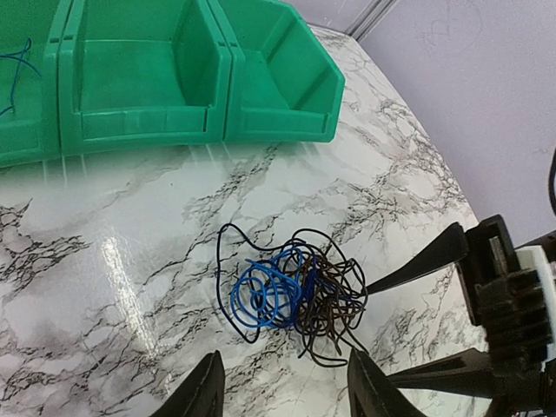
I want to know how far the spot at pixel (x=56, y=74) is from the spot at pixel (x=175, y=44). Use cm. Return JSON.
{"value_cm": 17.1}
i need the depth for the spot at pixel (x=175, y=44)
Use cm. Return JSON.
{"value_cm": 26.5}
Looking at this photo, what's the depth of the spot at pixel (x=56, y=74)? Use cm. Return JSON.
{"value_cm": 12.7}
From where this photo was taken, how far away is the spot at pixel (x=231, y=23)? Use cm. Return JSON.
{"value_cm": 28.7}
